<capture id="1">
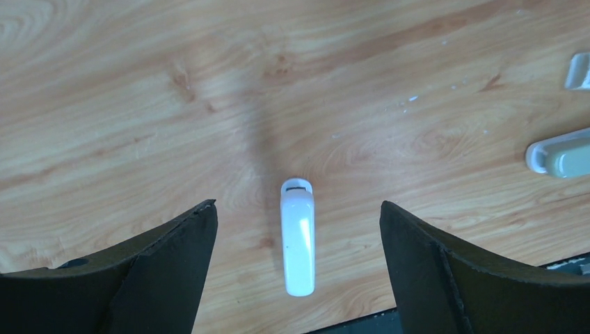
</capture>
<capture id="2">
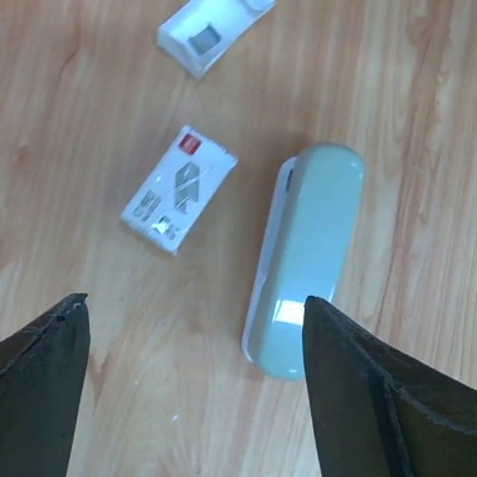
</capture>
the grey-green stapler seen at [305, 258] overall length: 10.3 cm
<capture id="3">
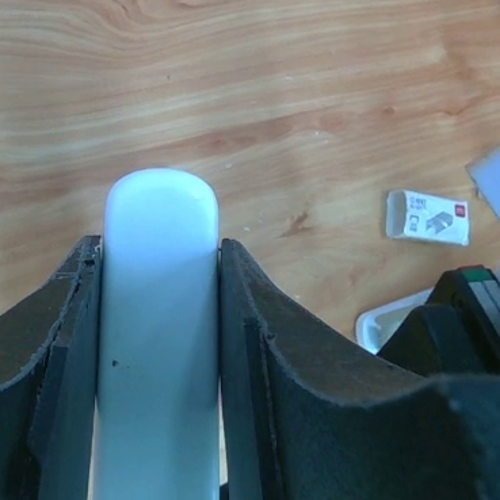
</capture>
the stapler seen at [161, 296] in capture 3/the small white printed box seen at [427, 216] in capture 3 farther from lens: the small white printed box
